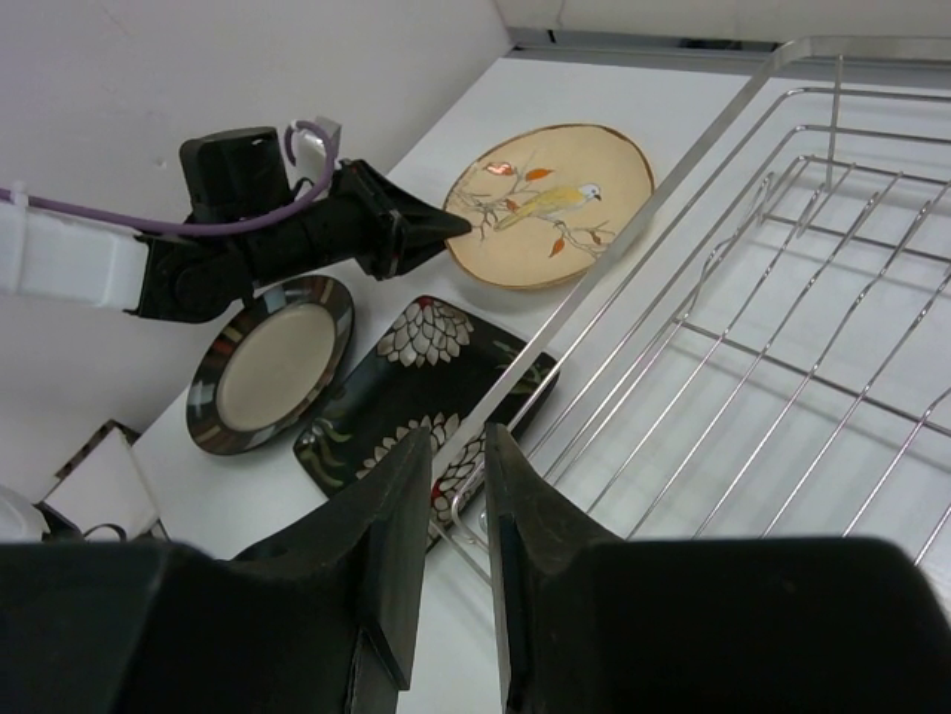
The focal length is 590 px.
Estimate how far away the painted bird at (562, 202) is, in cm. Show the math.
Real size ≈ 8.4 cm
Edges: (513, 212), (599, 195)
Apparent size = √((599 - 513)² + (212 - 195)²) = 88 px
Distance = focal length × real size / apparent size = 590 × 8.4 / 88 = 56.3 cm
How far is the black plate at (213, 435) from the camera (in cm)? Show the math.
Real size ≈ 22.2 cm
Edges: (200, 447), (338, 281)
Apparent size = √((338 - 200)² + (447 - 281)²) = 216 px
Distance = focal length × real size / apparent size = 590 × 22.2 / 216 = 60.6 cm
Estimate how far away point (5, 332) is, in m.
0.618
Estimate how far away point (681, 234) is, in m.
0.489
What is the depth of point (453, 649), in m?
0.383
